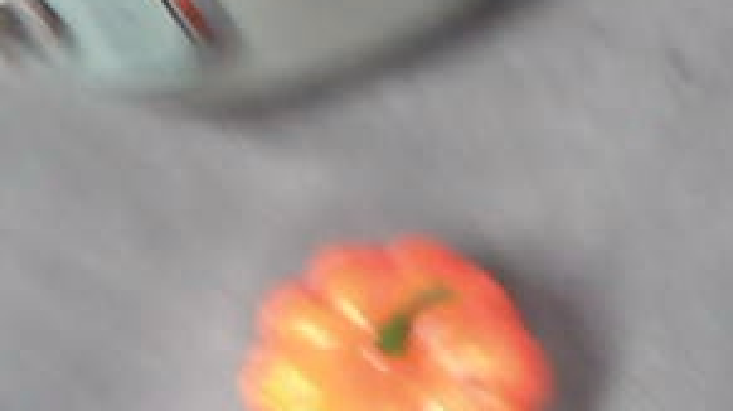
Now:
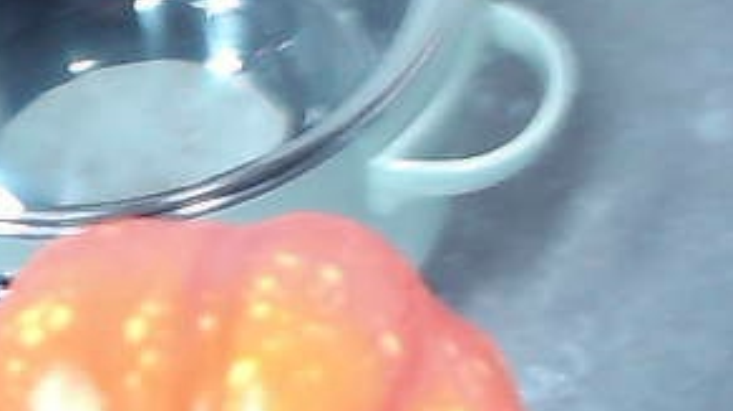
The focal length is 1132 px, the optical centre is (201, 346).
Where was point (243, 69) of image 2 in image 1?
out of view
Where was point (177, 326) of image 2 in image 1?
moved
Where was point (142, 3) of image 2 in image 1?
out of view
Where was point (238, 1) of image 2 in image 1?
out of view
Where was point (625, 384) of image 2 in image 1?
out of view
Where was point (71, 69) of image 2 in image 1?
out of view
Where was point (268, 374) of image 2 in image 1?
moved
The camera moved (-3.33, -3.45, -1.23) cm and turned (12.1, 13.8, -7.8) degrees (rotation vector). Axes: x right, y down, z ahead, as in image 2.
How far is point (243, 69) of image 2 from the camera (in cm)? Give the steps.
In image 1: out of view, so can't triangulate
Depth by eye: about 48.7 cm
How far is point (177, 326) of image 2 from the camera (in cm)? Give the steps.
In image 1: it moved, so can't triangulate
Depth by eye: about 10.2 cm
